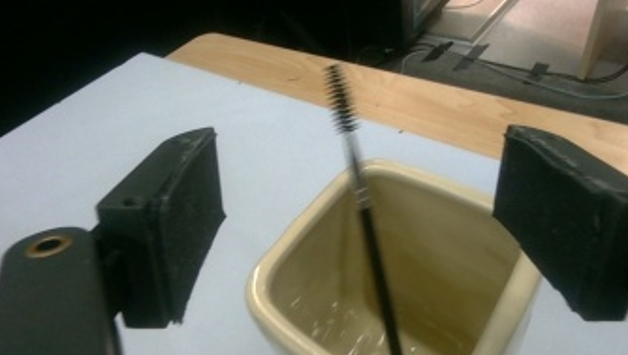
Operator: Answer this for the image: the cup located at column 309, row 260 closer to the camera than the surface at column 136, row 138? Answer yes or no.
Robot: yes
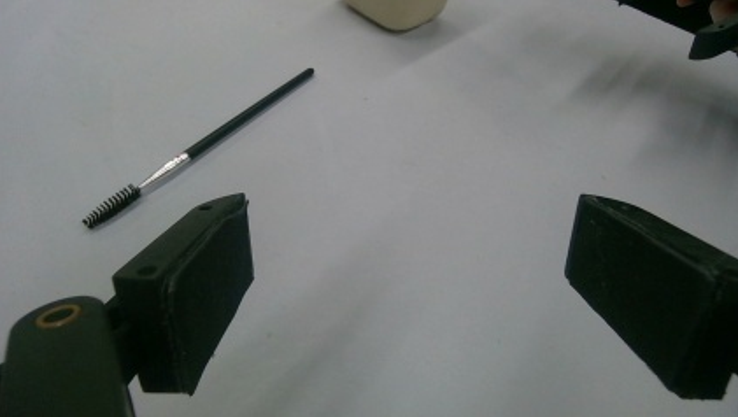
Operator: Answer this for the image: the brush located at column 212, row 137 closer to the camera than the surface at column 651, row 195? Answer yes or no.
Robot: yes
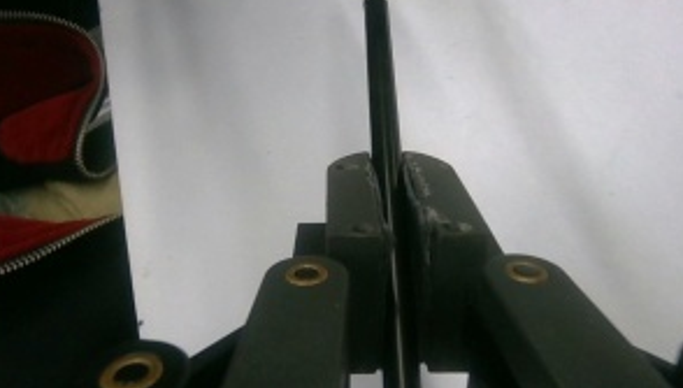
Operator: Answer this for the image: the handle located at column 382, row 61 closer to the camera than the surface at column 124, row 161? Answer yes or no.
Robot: yes
